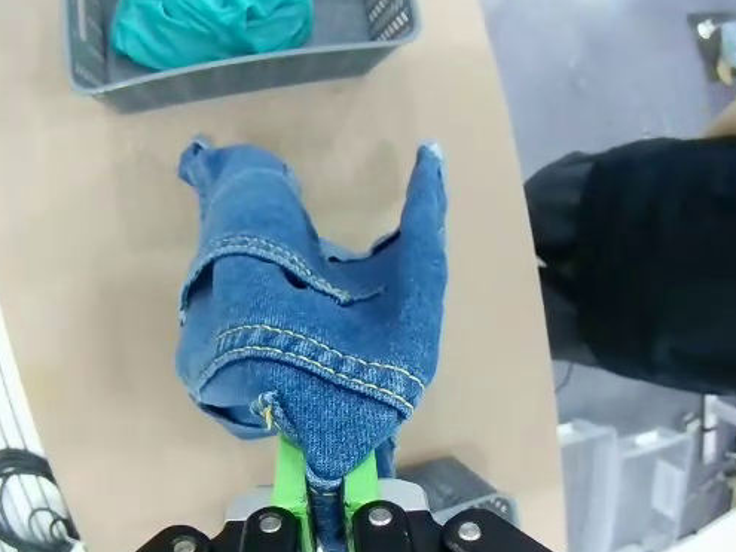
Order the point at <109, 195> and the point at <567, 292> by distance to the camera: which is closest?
The point at <109, 195>
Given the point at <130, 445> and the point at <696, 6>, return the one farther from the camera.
The point at <696, 6>
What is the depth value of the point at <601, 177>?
69.2cm
